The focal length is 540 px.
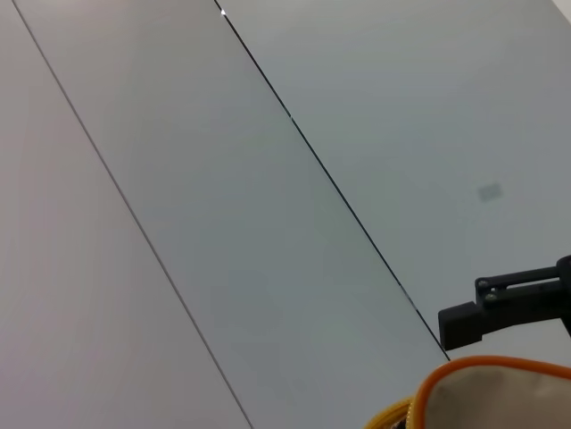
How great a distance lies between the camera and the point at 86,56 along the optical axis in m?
0.732

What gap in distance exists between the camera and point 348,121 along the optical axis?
758 millimetres

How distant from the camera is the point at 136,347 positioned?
0.631m

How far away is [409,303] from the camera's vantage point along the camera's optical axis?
730mm

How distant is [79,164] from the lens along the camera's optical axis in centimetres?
68.4

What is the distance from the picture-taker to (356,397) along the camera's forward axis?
0.681m

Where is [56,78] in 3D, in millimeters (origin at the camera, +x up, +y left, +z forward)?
(180, 289, 713)

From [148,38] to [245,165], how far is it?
0.224m

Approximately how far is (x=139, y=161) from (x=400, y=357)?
423 mm

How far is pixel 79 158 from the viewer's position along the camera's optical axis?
0.686 meters

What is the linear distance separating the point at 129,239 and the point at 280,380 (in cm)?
25.3

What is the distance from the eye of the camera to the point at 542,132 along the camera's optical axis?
69.8cm

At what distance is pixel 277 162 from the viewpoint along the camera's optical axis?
748 millimetres

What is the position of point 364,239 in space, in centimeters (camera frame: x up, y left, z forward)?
(-3.0, -11.6, 74.2)

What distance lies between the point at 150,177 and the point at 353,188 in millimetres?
275

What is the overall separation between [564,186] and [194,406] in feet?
1.734

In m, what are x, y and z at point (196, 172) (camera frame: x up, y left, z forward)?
(0.058, 0.110, 0.719)

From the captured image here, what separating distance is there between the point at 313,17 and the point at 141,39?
241mm
